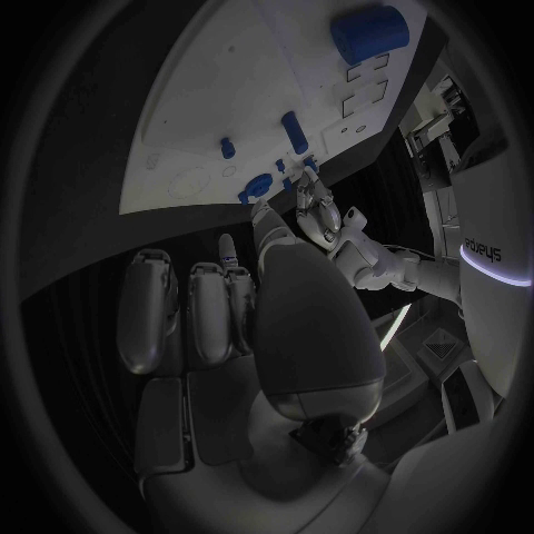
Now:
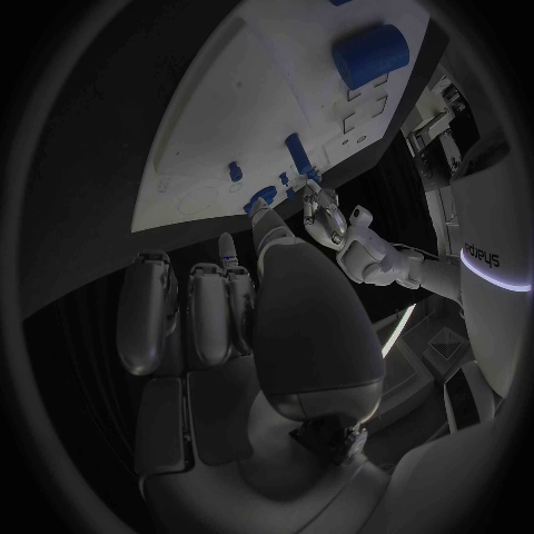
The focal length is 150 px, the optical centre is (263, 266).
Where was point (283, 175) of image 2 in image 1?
[279, 161]
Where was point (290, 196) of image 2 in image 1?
[287, 187]
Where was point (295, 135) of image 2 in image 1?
[292, 113]
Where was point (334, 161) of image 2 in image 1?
[332, 152]
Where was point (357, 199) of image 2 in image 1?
[354, 199]
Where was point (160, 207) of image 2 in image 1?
[149, 187]
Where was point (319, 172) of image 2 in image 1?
[317, 163]
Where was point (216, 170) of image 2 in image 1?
[207, 146]
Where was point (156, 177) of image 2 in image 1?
[144, 151]
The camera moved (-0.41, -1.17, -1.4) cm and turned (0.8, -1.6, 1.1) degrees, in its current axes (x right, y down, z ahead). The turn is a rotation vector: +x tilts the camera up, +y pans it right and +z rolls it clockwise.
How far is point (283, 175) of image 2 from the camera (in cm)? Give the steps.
Same point in image 1: (279, 161)
Lens distortion: too large to triangulate
Estimated depth ≈ 26.1 cm
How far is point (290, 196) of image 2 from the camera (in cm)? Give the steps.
Same point in image 1: (287, 187)
Lens distortion: too large to triangulate
Estimated depth ≈ 36.1 cm
